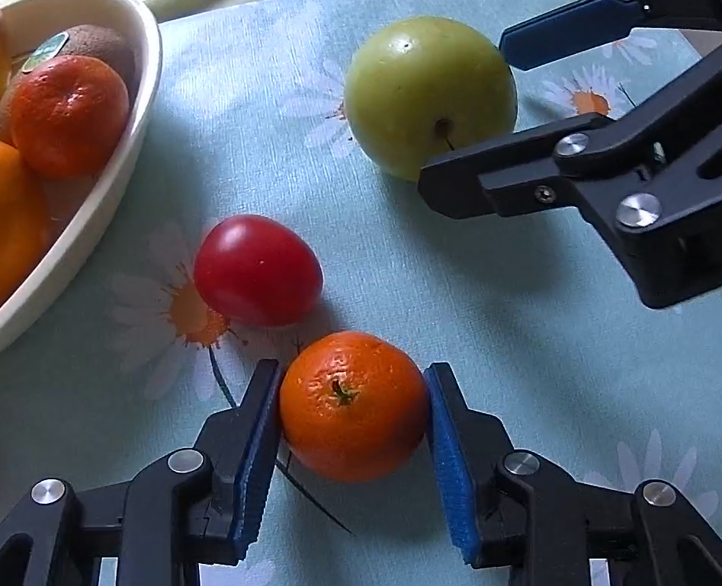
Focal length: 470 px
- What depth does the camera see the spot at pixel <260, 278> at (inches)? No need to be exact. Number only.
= 5
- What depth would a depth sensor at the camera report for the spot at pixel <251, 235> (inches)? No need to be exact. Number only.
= 5
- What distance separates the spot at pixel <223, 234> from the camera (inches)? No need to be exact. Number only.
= 5
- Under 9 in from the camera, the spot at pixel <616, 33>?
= yes
